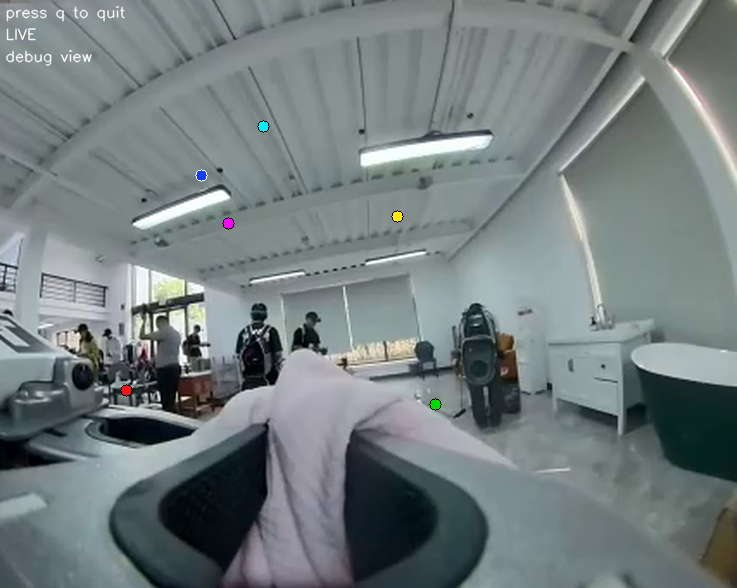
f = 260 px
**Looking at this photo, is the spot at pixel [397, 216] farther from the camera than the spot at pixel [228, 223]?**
Yes.

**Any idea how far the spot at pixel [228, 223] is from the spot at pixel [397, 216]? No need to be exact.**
They're about 2.5 m apart.

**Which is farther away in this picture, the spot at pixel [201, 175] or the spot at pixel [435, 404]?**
The spot at pixel [435, 404] is deeper.

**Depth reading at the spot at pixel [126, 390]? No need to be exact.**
Estimated at 2.2 m.

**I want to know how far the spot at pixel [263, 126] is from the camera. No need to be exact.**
The depth is 1.8 m.

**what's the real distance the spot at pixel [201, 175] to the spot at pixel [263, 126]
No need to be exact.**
Somewhere around 0.9 m.

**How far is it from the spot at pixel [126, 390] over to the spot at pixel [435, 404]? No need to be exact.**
It comes to 4.2 m.

